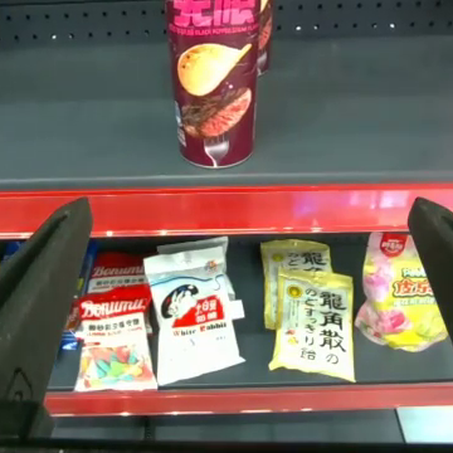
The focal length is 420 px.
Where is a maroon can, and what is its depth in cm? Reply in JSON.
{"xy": [213, 25], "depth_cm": 26.2}
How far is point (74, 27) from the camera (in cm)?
53.0
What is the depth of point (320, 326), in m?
0.678
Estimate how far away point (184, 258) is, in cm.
72.7
